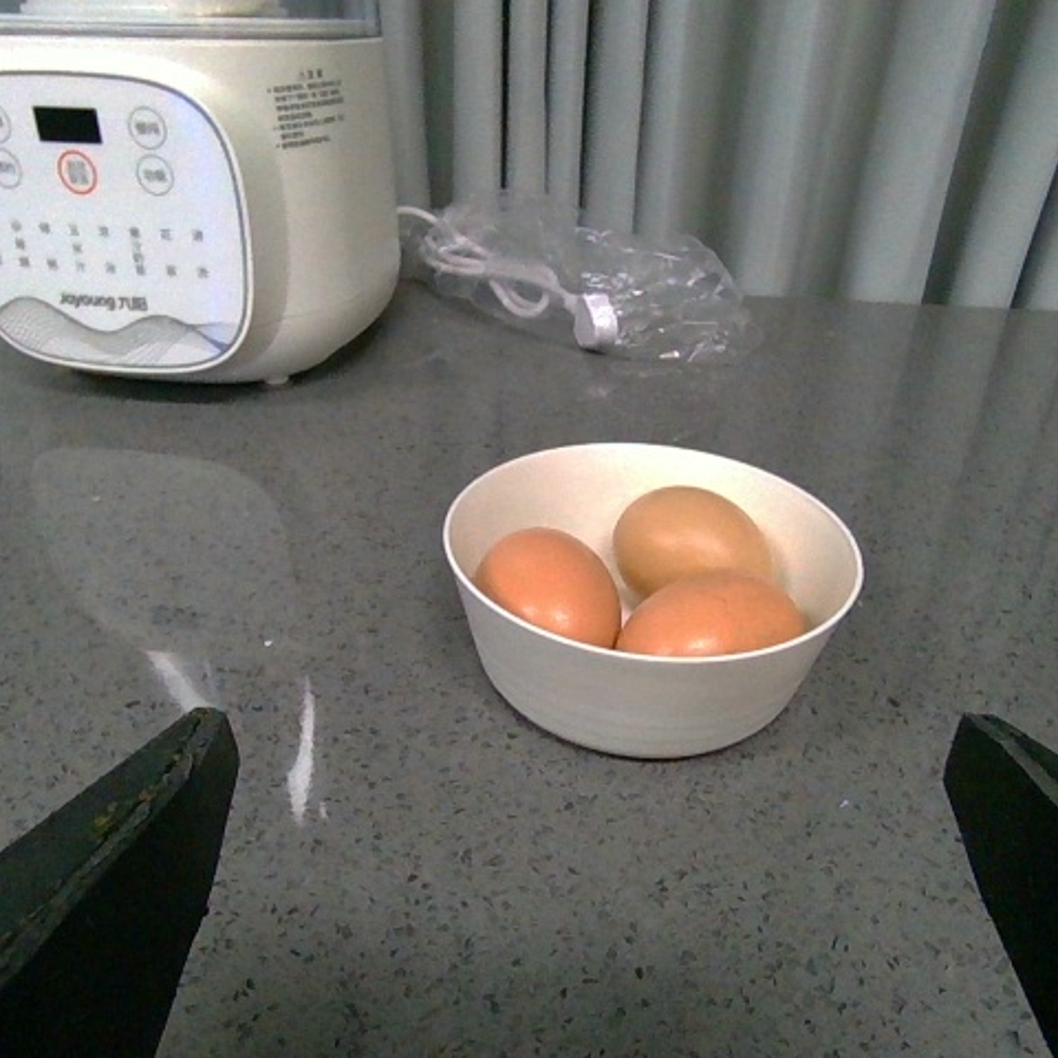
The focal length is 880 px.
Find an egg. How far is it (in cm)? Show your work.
Location: (538, 574)
Edges: (490, 548), (620, 613)
Apparent size = √((620 − 490)² + (613 − 548)²) = 145 px
True size ≈ 4.3 cm
Distance from the camera = focal length × true size ÷ apparent size = 880 × 4.3 ÷ 145 = 26.1 cm
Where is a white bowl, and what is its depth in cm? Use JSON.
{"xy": [618, 704], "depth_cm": 21.9}
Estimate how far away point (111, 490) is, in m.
0.371
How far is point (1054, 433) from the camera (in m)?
0.443
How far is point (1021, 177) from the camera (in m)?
0.596
